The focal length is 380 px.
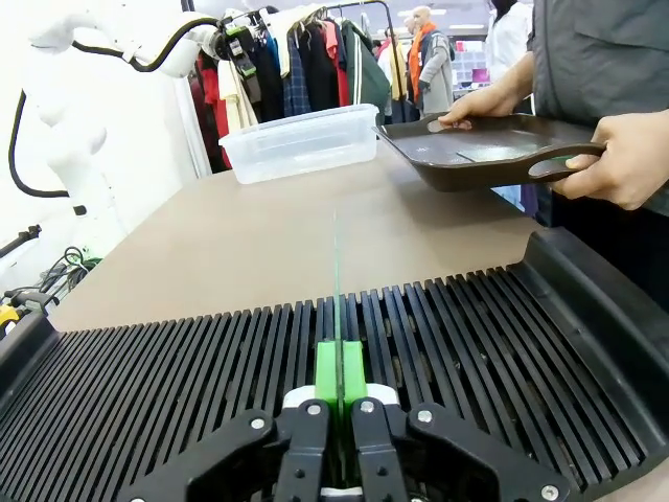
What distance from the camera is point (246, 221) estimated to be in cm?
53.5

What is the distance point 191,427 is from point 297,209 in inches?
15.64

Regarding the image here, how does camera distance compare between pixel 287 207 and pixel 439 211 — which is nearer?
pixel 439 211

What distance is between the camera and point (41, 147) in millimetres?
667

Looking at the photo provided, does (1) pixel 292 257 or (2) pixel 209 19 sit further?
(2) pixel 209 19

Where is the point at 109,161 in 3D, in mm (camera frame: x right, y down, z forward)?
(-1258, -547, 1773)

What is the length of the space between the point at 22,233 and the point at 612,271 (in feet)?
5.042

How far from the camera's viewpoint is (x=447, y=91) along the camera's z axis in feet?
10.172

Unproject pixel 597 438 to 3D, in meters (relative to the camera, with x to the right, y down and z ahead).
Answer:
(0.123, 0.084, 0.132)

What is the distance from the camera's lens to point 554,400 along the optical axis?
158 mm

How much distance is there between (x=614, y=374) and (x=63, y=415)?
0.331 metres

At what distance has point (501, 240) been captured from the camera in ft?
1.121

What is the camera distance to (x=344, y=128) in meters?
0.695

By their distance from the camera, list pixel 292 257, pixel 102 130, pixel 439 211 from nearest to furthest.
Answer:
pixel 292 257, pixel 439 211, pixel 102 130

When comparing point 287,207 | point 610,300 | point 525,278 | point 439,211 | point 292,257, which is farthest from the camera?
point 287,207

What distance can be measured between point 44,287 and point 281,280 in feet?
2.543

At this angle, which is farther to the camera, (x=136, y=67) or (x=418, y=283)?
(x=136, y=67)

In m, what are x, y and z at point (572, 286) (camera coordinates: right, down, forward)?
(0.151, 0.017, 0.208)

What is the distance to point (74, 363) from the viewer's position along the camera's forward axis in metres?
0.235

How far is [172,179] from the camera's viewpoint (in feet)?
6.118

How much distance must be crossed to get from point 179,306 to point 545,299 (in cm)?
31.1

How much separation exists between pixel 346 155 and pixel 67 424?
66.8 cm

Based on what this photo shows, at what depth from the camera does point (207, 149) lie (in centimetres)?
218.3
